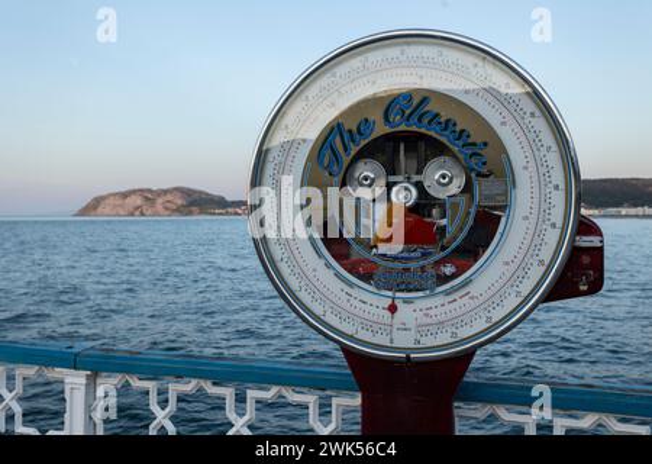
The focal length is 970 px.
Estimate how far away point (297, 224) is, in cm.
147.1
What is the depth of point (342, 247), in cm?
148.6
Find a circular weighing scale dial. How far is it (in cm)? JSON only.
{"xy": [446, 179], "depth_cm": 144.8}
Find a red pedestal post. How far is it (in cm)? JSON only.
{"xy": [407, 393], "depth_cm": 151.9}
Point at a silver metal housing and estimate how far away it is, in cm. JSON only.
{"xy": [551, 267], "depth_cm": 139.3}
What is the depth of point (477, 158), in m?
1.424
